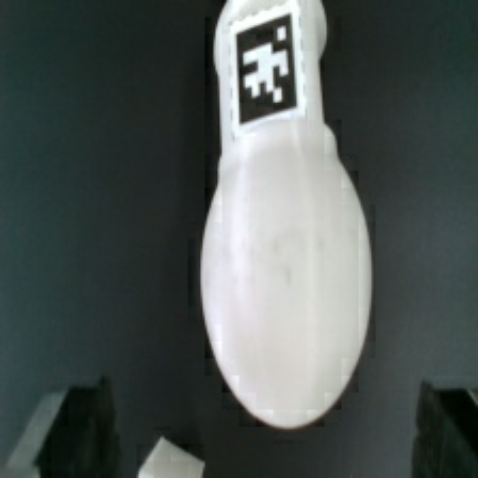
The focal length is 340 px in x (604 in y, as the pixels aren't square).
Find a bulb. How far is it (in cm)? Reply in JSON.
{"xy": [287, 267], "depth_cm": 9.8}
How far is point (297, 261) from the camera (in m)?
0.098
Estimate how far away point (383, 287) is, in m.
0.153
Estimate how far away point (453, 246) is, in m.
0.153
